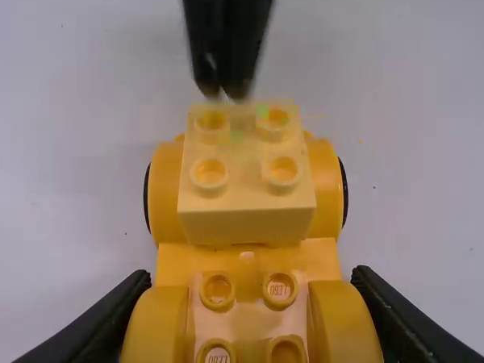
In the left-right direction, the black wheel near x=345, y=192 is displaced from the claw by 3 cm right.
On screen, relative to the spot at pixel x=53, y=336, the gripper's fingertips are higher.
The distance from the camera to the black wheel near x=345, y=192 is 10 cm.
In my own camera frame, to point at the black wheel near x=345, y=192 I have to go up.
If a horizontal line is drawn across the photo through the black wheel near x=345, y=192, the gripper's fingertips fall below it.
